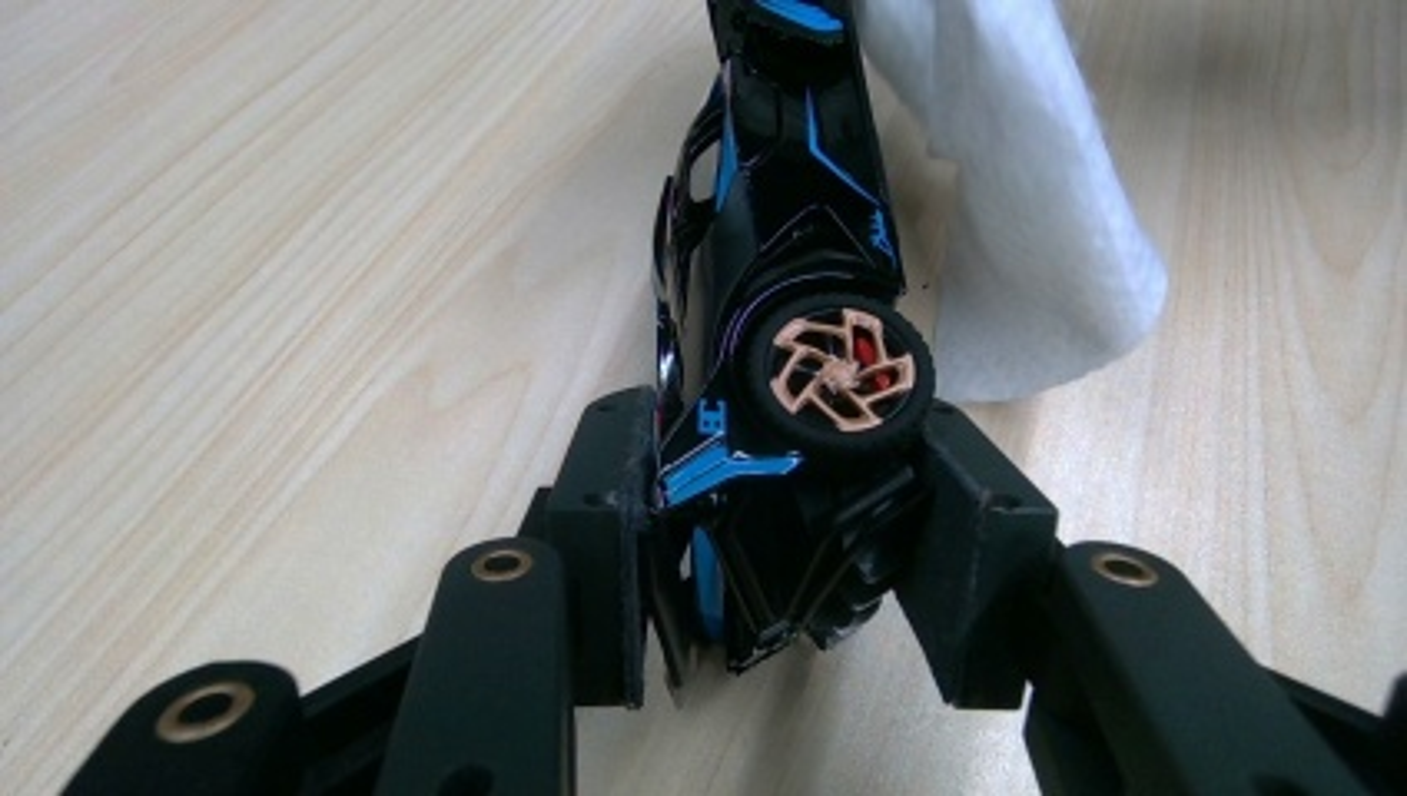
**If a strip of tape covers one side edge of the picture far enough to hide the black toy car but not the wipe, which edge is it on: left or right?
A) right B) left**
B

**To wedge a folded napkin into the gap between the wheel and the wipe, which side of the wheel should it go against, from the camera's view: right or left?
A) left B) right**
B

**Towing the wheel and the wipe away from the lens together, is the wheel the trailing one?
A) yes B) no**
A

**Adding atmospheric haze in post, where far objects fade toward gray, which of the black toy car or the wipe would fade more toward gray?
A) the black toy car B) the wipe**
B

